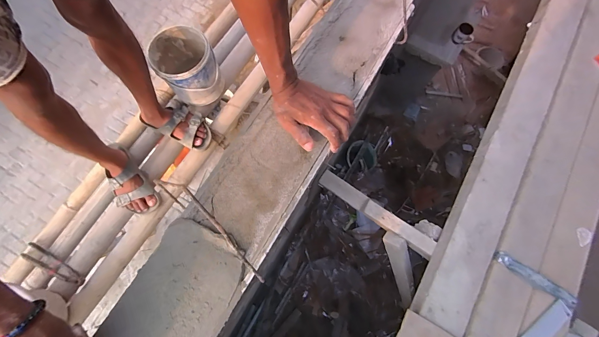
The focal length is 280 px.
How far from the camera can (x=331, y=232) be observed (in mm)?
1801

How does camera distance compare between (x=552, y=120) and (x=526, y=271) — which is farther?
(x=552, y=120)

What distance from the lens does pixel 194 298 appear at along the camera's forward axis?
0.401 m

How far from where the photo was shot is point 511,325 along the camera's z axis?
0.670 m

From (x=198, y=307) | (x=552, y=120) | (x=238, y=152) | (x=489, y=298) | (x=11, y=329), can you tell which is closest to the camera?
(x=11, y=329)

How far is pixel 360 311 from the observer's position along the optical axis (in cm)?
168.6

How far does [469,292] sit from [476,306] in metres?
0.040

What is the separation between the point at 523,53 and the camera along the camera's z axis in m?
0.858

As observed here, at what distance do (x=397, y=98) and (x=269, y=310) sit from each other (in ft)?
5.670

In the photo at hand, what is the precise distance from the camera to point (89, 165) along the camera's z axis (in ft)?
7.376

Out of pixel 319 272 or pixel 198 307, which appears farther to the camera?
pixel 319 272

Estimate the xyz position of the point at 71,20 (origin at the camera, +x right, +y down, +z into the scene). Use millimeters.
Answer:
(-455, -294, 558)

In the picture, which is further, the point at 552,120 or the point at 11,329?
the point at 552,120

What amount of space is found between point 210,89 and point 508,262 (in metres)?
0.986

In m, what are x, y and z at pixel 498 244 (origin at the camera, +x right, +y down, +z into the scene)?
(0.509, 0.195, 0.717)

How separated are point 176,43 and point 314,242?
1428 millimetres

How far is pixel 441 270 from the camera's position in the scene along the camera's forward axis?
2.301ft

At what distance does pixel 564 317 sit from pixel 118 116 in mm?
2907

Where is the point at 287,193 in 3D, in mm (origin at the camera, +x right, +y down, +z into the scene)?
(-19, 40, 450)

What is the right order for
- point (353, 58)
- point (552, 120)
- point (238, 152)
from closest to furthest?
point (238, 152) < point (353, 58) < point (552, 120)

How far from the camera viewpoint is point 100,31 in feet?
1.899

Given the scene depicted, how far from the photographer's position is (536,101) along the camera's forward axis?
83.5 cm

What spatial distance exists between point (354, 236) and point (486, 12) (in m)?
2.070
